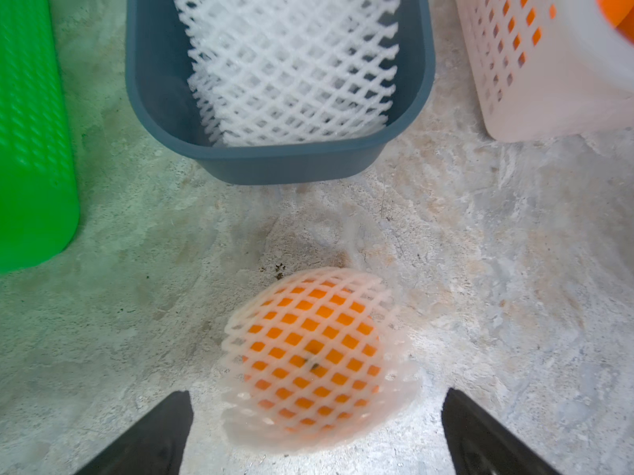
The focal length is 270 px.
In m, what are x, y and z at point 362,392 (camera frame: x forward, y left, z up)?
(0.127, -0.022, -0.071)

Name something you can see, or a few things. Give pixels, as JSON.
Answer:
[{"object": "netted orange", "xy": [310, 357]}]

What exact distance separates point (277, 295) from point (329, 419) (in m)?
0.06

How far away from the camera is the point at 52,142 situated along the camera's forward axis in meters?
0.17

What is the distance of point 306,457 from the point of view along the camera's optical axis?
0.16 m

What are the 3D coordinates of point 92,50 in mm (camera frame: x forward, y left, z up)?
(216, 178, 138)

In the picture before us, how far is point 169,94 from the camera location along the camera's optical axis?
16.7cm

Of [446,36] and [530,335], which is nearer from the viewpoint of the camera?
[530,335]

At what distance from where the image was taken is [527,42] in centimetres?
14.5

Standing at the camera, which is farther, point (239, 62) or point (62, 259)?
point (62, 259)

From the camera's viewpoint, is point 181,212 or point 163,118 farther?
point 181,212

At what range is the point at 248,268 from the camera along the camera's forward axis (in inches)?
7.23

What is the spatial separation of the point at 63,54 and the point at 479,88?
321 mm

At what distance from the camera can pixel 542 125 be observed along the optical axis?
0.18 metres

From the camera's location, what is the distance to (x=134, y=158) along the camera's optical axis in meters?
0.20

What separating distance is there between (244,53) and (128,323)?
173 millimetres

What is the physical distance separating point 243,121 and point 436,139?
0.14m

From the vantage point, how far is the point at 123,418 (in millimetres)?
167
